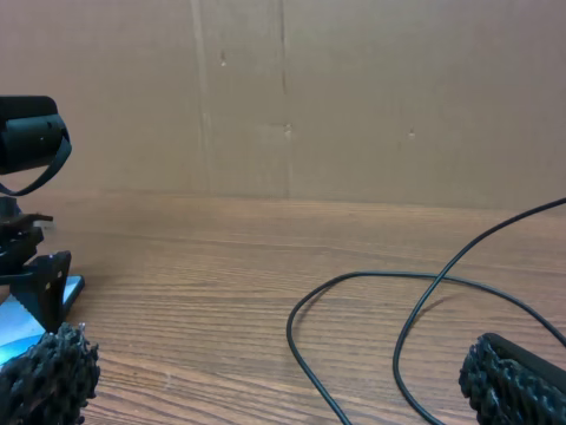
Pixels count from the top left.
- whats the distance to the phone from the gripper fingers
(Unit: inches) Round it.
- 15 inches
